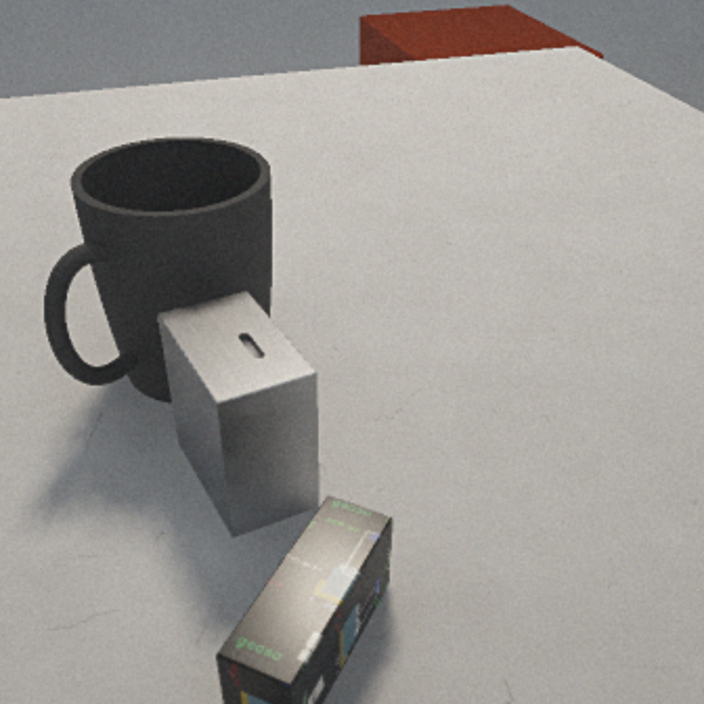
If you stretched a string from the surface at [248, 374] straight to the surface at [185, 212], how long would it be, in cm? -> 9.0
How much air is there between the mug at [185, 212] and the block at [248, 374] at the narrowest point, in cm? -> 1.6
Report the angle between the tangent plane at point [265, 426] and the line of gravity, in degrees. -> 0
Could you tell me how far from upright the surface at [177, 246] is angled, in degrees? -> 1
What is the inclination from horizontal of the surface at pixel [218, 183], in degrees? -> 88
